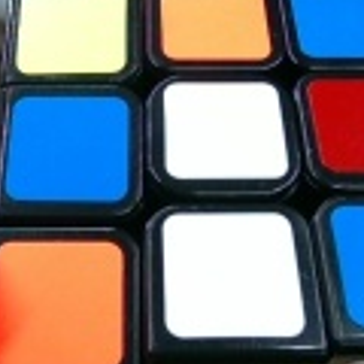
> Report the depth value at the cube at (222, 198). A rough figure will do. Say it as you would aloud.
Eight centimetres
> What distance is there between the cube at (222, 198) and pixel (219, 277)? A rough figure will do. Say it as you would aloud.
One centimetre
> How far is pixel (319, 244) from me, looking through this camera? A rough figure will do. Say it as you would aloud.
Eight centimetres
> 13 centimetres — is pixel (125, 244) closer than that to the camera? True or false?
True
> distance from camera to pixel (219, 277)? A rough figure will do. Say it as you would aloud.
Eight centimetres
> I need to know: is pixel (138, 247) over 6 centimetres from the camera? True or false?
True
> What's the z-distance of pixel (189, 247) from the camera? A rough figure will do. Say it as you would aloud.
Eight centimetres
